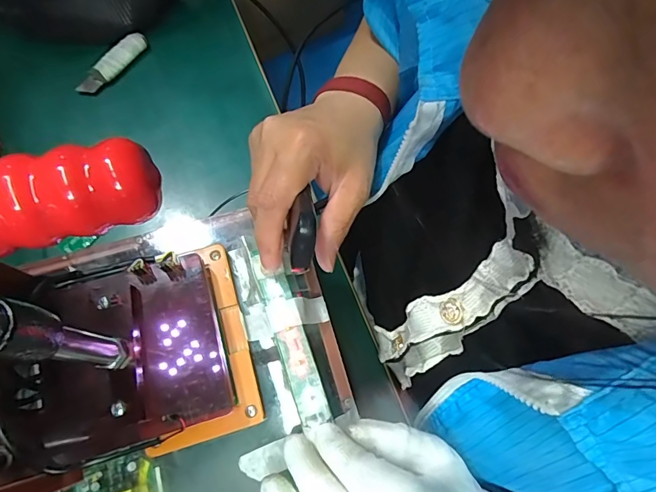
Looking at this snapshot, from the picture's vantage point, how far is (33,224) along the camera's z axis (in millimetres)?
90

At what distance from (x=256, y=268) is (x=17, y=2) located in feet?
1.257

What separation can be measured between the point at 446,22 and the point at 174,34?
35.6 cm

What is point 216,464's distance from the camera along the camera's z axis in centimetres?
27.5

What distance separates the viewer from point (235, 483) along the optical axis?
0.270 metres

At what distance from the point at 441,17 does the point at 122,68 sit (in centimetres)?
36.4

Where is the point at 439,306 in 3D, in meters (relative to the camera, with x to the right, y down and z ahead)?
(0.068, 0.037, 0.264)

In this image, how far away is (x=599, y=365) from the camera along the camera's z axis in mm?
183

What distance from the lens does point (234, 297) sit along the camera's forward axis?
29.8cm

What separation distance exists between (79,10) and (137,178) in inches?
18.33

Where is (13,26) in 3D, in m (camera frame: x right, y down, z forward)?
(-0.321, -0.224, 0.442)

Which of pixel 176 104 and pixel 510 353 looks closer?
pixel 510 353

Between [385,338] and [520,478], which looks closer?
[520,478]

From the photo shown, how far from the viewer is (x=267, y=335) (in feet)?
0.982

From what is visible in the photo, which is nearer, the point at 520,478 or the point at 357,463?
the point at 357,463

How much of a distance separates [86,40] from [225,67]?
0.474ft

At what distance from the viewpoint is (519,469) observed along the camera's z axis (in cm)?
24.4

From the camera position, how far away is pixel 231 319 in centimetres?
29.3

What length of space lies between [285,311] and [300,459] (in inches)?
3.40

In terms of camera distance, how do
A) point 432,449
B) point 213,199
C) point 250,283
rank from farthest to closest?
point 213,199 → point 250,283 → point 432,449

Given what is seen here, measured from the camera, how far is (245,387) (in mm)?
278

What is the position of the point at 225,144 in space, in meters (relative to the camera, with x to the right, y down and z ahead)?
(-0.107, -0.106, 0.453)

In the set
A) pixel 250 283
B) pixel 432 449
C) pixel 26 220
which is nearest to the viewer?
pixel 26 220
